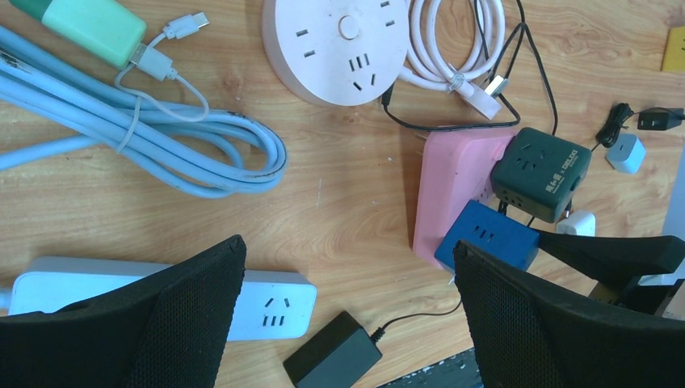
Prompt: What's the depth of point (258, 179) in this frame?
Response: 215 mm

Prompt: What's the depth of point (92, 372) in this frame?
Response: 62 mm

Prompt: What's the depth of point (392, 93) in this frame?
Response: 289 mm

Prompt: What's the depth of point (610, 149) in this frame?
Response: 486 mm

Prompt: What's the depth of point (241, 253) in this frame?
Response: 146 mm

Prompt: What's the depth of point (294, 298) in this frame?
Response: 255 mm

